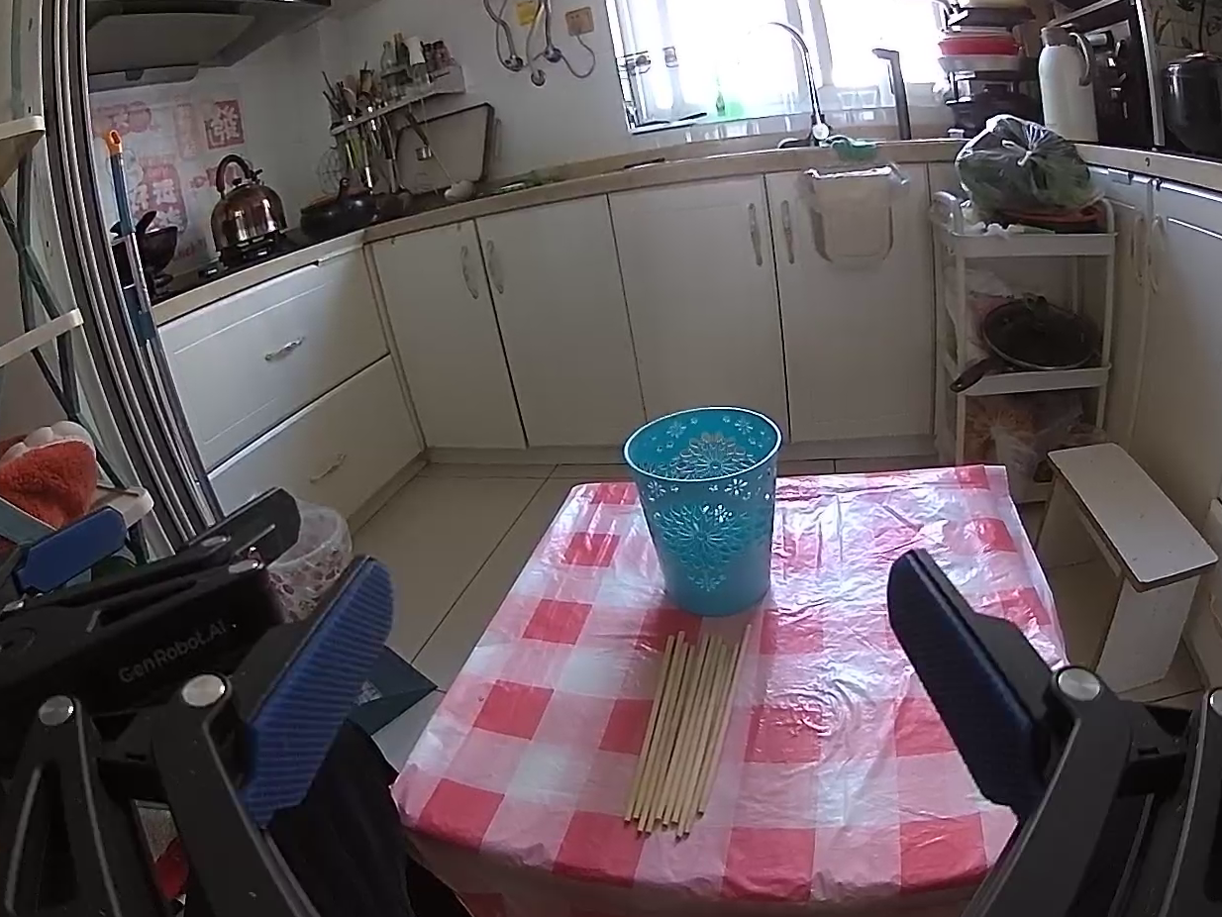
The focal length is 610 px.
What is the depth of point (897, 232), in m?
1.24
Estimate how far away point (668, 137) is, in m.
1.83
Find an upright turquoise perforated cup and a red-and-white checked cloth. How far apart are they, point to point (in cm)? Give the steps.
Upright turquoise perforated cup: pixel (708, 511), depth ≈ 47.5 cm
Red-and-white checked cloth: pixel (850, 719), depth ≈ 39.2 cm
Difference across the image ≈ 18.4 cm
Depth difference = 47.5 − 39.2 = 8.3 cm
Distance = √(difference across the image² + depth difference²) = √(18.4² + 8.3²) = 20.2 cm
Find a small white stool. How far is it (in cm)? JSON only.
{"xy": [1132, 521], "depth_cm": 69.5}
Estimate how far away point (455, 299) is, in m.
1.61
